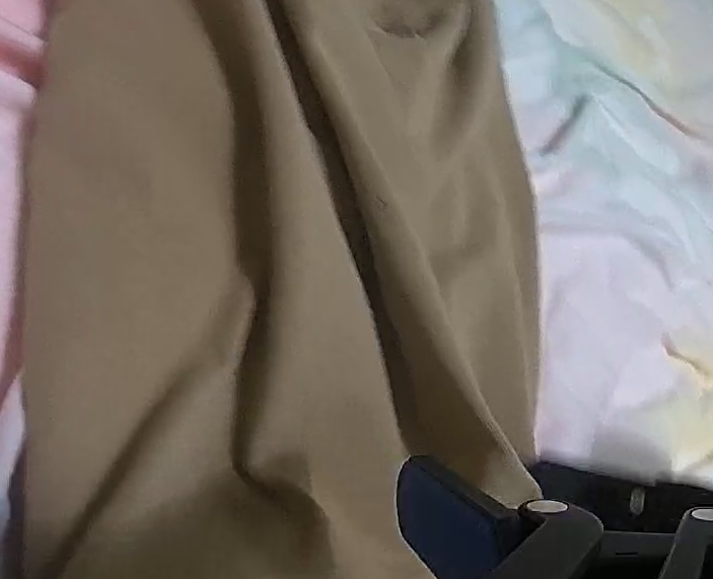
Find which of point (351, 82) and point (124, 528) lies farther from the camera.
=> point (351, 82)
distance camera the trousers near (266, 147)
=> 207 millimeters
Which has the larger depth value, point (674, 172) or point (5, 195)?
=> point (674, 172)
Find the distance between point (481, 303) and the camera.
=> 272 millimeters
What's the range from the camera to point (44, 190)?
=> 171 millimeters
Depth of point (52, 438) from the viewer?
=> 155 millimeters
